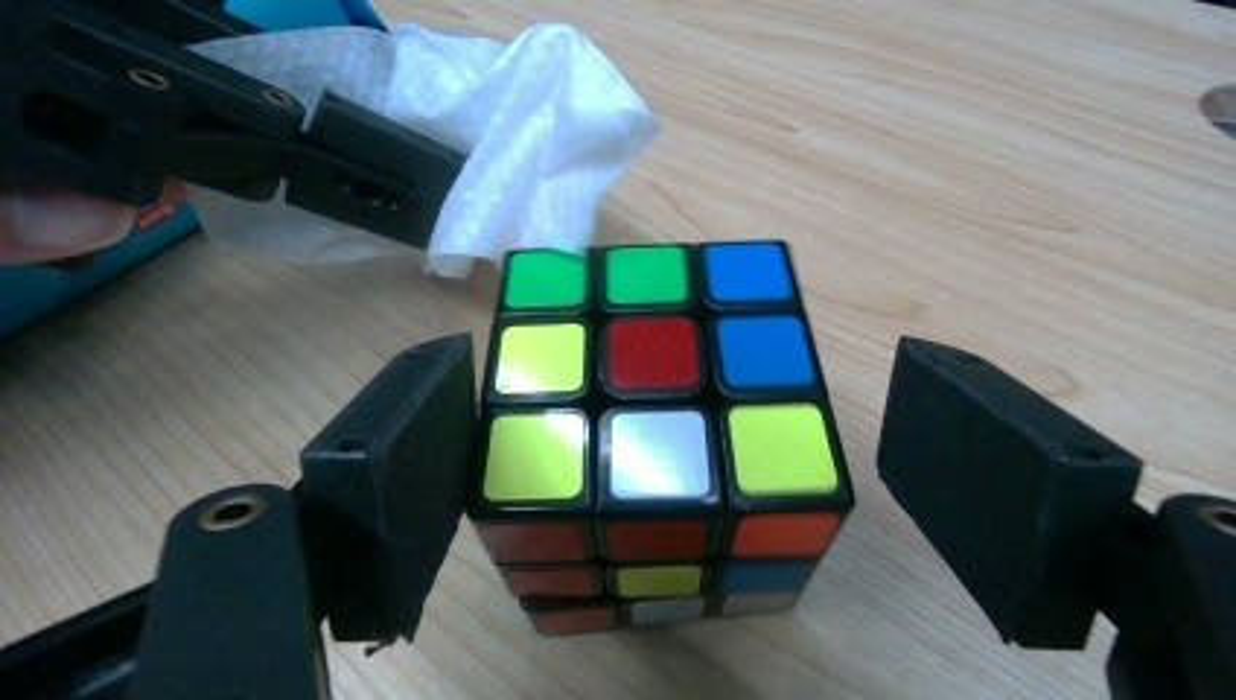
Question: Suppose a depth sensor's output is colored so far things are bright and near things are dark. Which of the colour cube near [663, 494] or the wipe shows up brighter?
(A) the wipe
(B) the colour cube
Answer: A

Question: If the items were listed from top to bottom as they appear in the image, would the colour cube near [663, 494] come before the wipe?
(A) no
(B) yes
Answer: A

